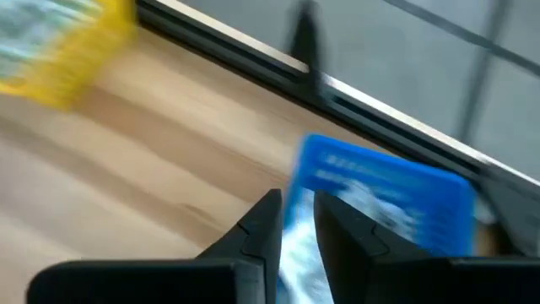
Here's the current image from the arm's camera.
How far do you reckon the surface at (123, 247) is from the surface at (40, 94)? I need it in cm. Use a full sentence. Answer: The distance of the surface at (123, 247) from the surface at (40, 94) is about 11.9 cm.
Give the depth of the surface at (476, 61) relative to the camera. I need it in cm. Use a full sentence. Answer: The z-distance from the camera to the surface at (476, 61) is 115.2 cm.
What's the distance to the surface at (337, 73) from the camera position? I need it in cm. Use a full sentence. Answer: The distance between the lens and the surface at (337, 73) is 104.5 cm.
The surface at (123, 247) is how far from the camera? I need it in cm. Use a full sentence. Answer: From the lens, the surface at (123, 247) is about 18.8 cm away.
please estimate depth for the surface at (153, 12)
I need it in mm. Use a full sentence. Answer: Measured from the camera, the surface at (153, 12) is 241 mm away.
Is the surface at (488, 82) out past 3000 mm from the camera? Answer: nope
